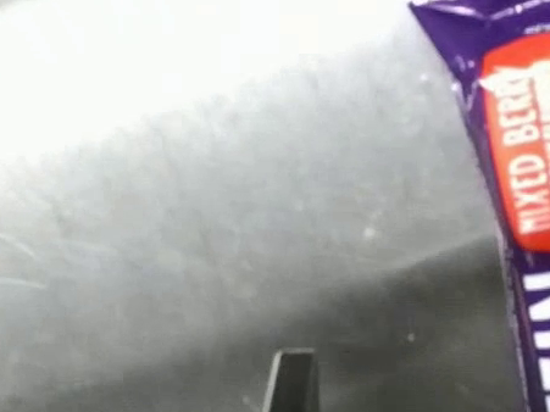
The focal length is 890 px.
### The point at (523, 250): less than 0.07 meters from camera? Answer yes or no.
No

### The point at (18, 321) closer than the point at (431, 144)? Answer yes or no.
No

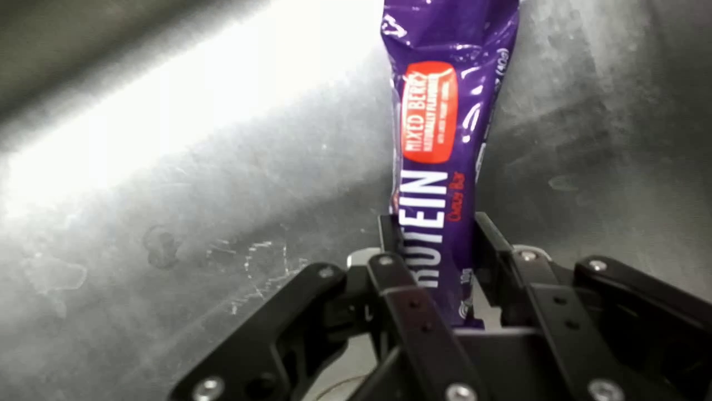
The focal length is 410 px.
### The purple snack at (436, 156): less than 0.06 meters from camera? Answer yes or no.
No

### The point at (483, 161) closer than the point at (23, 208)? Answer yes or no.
Yes

